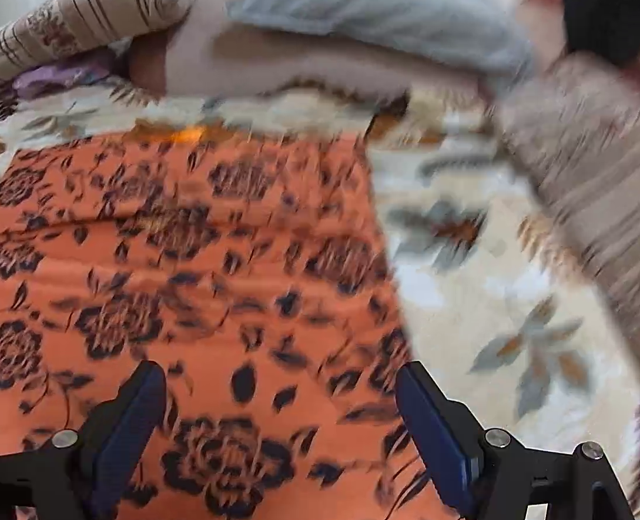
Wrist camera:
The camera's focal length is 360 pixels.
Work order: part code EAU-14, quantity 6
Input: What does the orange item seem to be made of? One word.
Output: Fabric
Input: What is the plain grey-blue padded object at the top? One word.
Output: Pillow
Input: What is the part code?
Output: The part code is EAU-14.
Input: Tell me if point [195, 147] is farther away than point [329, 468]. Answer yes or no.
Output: yes
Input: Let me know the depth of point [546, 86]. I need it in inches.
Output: 22.2 inches
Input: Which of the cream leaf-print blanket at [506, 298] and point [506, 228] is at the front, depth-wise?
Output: the cream leaf-print blanket at [506, 298]
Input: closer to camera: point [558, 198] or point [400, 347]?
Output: point [400, 347]
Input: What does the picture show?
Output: An orange cloth with a dark floral print lies on a cream leaf-patterned cover, with cushions behind it and two dark gripper fingers in front.
